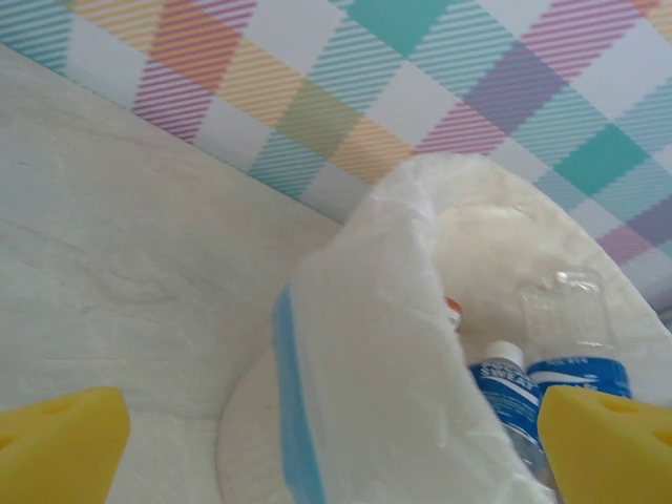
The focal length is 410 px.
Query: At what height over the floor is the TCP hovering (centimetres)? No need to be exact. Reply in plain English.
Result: The drop is 31 centimeters.
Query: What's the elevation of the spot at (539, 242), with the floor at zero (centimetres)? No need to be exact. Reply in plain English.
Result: Its height is 26 centimeters.
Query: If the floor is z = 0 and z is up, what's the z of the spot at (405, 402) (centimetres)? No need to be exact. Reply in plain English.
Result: Its height is 27 centimeters.
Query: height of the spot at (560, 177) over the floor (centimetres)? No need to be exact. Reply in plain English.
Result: Its height is 25 centimeters.
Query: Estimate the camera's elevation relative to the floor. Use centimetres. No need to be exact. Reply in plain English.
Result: It's 39 centimeters up.
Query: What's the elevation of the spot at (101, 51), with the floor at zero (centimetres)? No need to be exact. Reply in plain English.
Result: Its height is 5 centimeters.
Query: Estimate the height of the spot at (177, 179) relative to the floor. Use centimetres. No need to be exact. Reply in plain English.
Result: Its height is 0 centimeters.
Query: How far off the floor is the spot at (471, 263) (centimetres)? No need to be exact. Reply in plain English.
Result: It's 21 centimeters up.
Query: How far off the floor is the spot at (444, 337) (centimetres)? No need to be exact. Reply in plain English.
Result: It's 29 centimeters up.
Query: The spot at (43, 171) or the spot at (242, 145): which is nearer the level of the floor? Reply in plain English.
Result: The spot at (43, 171) is lower.
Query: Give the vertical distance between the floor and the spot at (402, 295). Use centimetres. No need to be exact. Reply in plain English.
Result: Its height is 29 centimeters.
